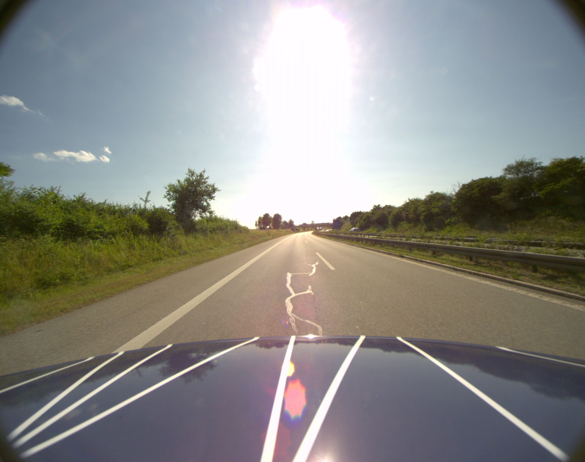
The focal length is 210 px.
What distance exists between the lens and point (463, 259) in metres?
8.28

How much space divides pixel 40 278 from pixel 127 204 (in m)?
10.5

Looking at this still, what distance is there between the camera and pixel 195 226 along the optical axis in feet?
72.6

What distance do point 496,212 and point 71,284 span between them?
126 ft

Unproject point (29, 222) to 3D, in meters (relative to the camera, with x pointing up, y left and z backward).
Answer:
(0.44, 10.46, -8.15)

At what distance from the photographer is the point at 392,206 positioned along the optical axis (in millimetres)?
61622

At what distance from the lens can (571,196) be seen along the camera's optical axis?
19345 millimetres

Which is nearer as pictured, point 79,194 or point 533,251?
point 533,251

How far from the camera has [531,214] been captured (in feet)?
73.4

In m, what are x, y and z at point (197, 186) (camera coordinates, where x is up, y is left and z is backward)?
(5.63, 11.58, -24.79)

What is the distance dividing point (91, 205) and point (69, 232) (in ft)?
9.90

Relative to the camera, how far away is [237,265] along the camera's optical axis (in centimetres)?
1012

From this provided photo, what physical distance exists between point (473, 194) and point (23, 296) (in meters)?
40.1

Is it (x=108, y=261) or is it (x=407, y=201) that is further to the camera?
(x=407, y=201)

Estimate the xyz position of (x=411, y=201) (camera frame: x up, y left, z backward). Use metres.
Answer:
(7.05, -26.33, -45.79)

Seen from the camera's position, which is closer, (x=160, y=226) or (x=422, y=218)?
(x=160, y=226)

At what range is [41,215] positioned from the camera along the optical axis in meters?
8.45

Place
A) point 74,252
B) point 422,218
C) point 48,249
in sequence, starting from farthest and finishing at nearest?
point 422,218
point 74,252
point 48,249

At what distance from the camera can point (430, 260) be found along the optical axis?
9.14m

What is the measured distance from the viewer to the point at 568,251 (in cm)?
553

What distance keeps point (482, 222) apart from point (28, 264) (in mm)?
39285

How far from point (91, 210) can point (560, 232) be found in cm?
3544

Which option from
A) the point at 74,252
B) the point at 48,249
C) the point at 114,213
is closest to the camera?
the point at 48,249
